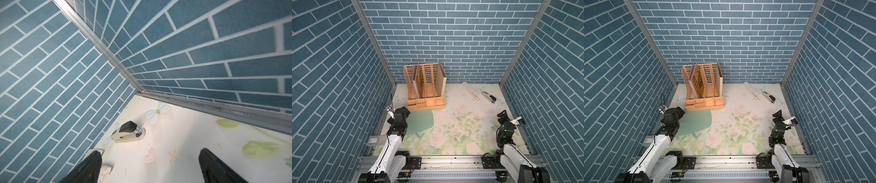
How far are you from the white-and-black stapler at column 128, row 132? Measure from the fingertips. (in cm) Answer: ~26.6 cm
